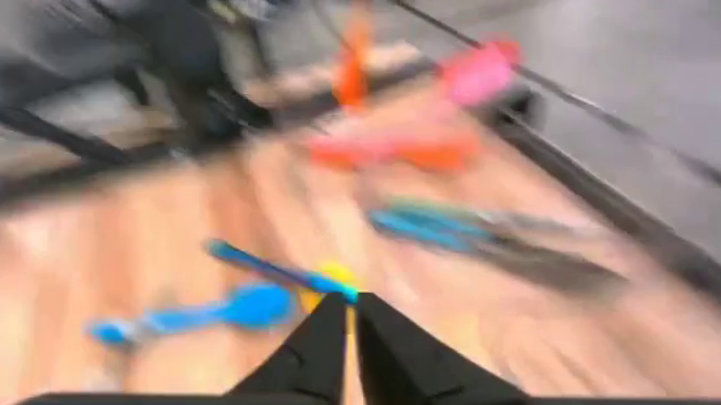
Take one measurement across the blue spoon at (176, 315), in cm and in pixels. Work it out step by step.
Physical size ~ 21.2 cm
Endpoints: (91, 325), (293, 302)
Size in pixels = sqrt((293 - 91)**2 + (325 - 302)**2) = 203 px
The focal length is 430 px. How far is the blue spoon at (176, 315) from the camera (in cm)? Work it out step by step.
Depth = focal length * physical size / size in pixels = 430 * 21.2 / 203 = 44.9 cm
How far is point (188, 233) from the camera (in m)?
0.52
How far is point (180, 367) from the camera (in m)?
0.39
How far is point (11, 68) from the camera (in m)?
0.76
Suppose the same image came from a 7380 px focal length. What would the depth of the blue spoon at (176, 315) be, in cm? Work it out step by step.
Depth = focal length * physical size / size in pixels = 7380 * 21.2 / 203 = 770.7 cm
